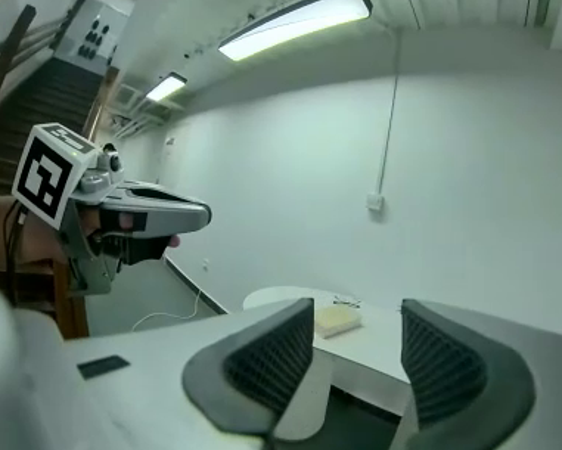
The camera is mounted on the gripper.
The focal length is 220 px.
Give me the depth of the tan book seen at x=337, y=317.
912 millimeters
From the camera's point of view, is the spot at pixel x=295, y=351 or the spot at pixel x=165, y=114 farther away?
the spot at pixel x=165, y=114
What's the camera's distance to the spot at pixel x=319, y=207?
1460 millimeters
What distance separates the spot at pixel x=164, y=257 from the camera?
3348 millimeters
